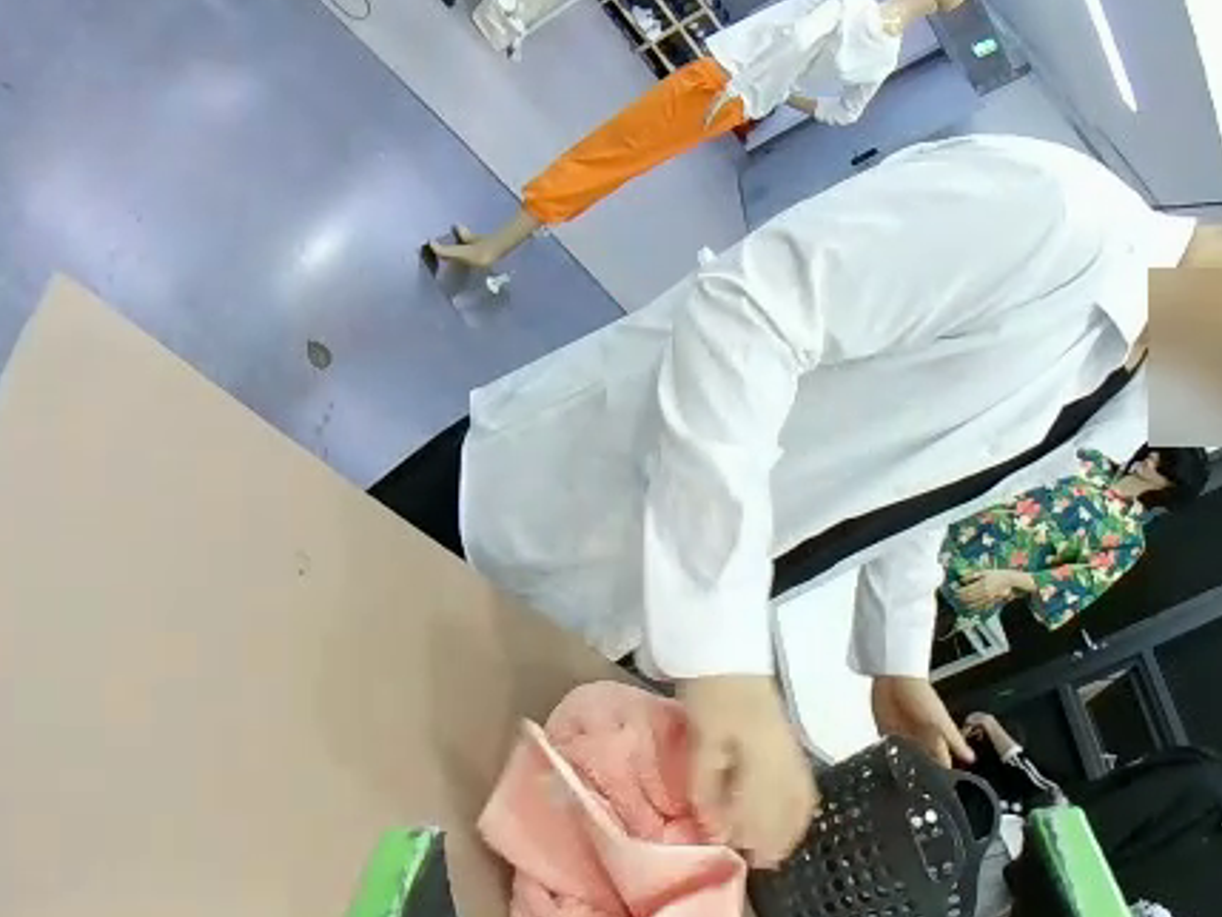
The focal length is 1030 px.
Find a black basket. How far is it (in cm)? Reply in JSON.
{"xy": [878, 881], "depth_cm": 100.6}
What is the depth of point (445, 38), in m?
3.623
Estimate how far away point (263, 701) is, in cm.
60.1
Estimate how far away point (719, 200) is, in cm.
615.1
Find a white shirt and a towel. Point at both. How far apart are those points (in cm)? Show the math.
White shirt: at (893, 340), depth ≈ 81.1 cm
Towel: at (625, 898), depth ≈ 74.2 cm
Gap in the image plane ≈ 47.9 cm
Depth gap = 81.1 - 74.2 = 6.9 cm
Distance = √(gap in the image plane² + depth gap²) = √(47.9² + 6.9²) = 48.4 cm
